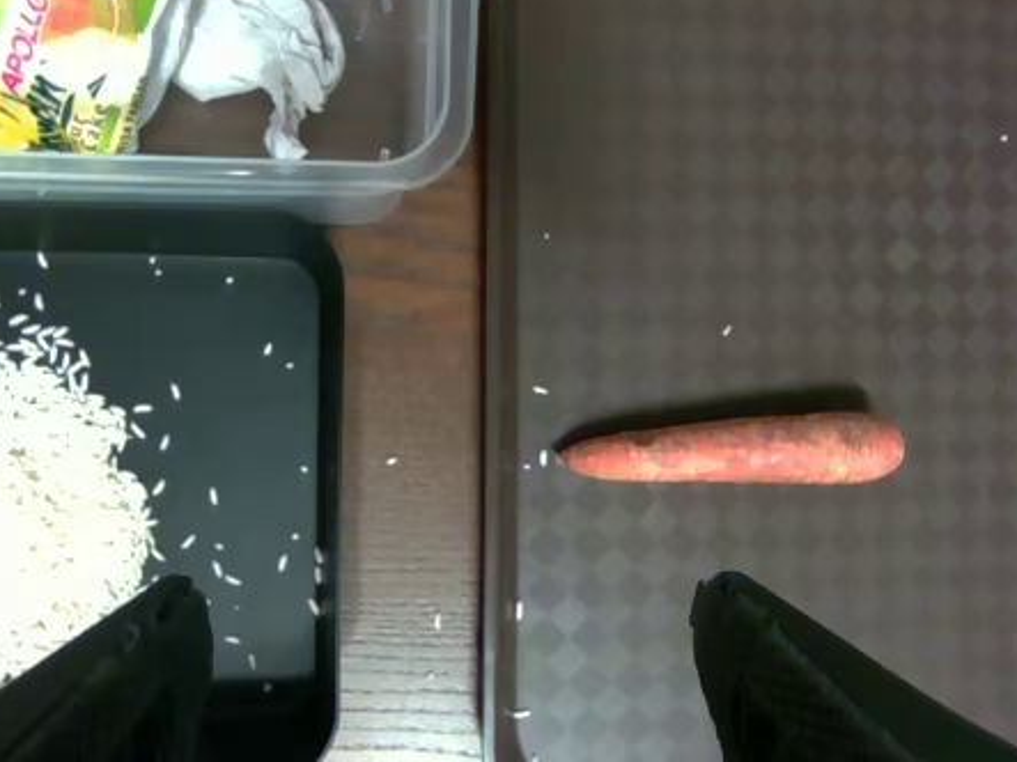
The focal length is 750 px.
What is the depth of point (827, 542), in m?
0.30
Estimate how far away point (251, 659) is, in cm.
27.1
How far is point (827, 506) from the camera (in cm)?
29.8
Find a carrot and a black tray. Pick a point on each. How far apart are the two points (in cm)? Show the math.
Carrot: at (836, 448), depth: about 27.2 cm
Black tray: at (177, 327), depth: about 27.2 cm
Difference in the image plane: about 24.5 cm
Depth difference = 27.2 - 27.2 = 0.0 cm
Total distance = sqrt(difference in the image plane^2 + depth difference^2) = sqrt(24.5^2 + 0.0^2) = 24.5 cm
